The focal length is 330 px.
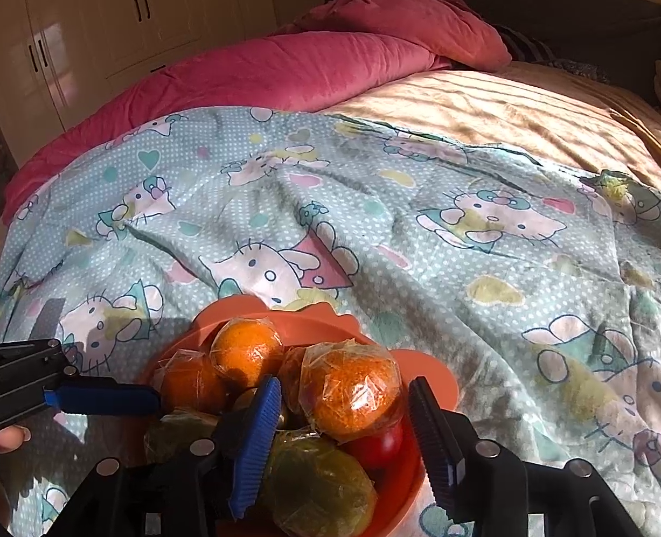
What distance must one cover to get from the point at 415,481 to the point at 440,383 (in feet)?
0.163

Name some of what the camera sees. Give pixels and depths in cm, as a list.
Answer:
- pink duvet (293,66): 48.5 cm
- orange-red bowl (436,372): 14.5 cm
- wrapped orange (353,389): 10.5 cm

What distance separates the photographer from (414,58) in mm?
675

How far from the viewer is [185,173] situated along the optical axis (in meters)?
0.365

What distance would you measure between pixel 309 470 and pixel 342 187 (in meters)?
0.236

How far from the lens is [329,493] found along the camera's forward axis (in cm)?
9.3

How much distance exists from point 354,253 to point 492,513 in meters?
0.168

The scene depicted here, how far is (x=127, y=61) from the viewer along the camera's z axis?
1601mm

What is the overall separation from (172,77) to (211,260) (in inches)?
17.56

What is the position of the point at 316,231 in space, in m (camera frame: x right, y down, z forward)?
(-0.010, -0.026, 0.232)

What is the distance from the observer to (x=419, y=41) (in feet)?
2.258

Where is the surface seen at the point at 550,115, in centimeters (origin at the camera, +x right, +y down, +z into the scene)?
(39.6, -29.5, 46.2)

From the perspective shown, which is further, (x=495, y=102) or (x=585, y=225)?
(x=495, y=102)

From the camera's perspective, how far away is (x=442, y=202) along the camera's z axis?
26.7 centimetres

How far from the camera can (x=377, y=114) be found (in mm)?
473

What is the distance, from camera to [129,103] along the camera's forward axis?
44.5cm

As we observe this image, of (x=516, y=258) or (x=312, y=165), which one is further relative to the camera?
(x=312, y=165)

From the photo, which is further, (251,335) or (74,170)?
(74,170)
